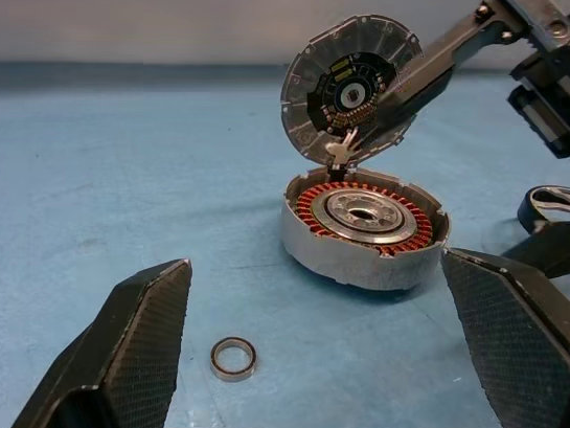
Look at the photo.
Prompt: Tell me how far into the scene the motor housing @ (364, 227) sits, measured from the camera. Report lengths in cm.
Response: 22.1 centimetres

